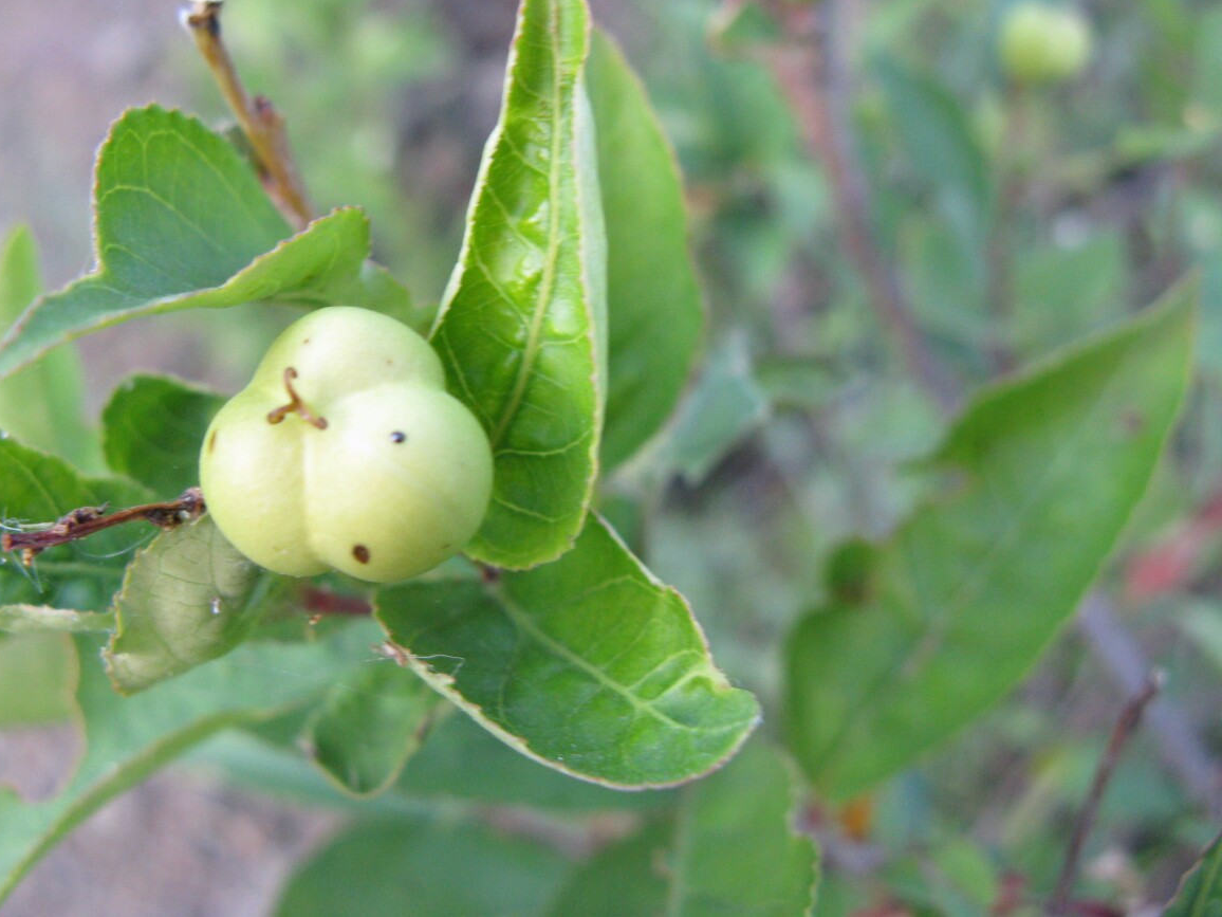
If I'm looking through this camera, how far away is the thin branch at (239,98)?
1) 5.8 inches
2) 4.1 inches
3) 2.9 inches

3)

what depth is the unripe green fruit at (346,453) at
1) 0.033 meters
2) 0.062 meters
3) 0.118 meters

2)

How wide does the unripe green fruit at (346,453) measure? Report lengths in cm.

1.1 centimeters

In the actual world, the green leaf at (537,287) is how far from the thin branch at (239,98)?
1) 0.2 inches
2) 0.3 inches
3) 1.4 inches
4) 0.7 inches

4)

